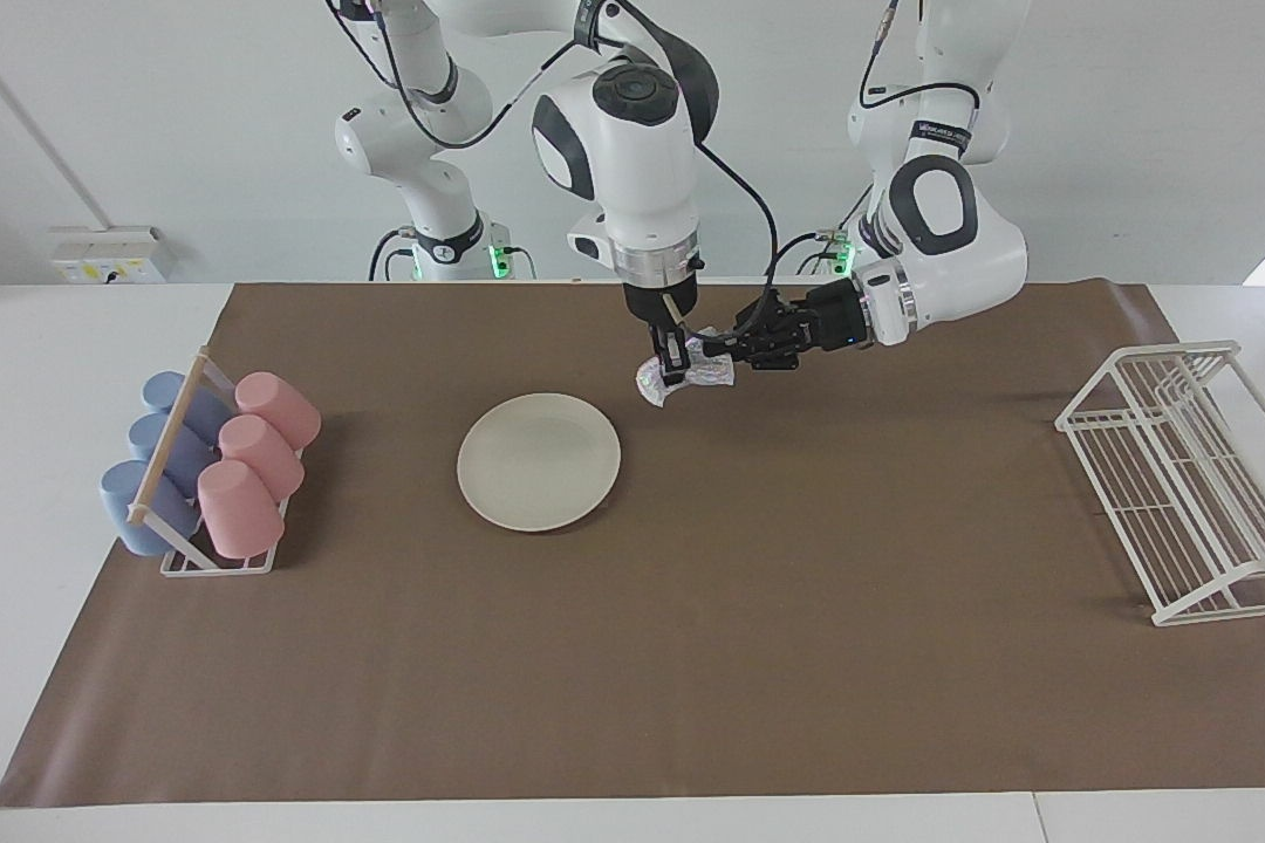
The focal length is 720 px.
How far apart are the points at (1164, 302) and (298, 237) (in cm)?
198.2
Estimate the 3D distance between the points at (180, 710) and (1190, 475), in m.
1.21
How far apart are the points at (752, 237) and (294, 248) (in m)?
1.24
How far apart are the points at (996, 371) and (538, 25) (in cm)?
83.4
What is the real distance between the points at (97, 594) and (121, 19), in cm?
121.8
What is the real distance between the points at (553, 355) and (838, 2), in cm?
98.4
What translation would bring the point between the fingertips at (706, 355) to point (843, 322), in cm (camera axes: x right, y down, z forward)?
14.6, -3.0, -5.6
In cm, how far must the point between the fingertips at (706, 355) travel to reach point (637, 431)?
26.6
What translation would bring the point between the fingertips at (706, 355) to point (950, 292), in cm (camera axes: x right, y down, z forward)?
25.2, -5.9, -8.0
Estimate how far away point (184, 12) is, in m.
1.44
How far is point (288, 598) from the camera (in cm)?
90.7
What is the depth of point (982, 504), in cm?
99.9
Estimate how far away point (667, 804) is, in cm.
77.9
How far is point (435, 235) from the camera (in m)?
1.26
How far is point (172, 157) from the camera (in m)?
1.70
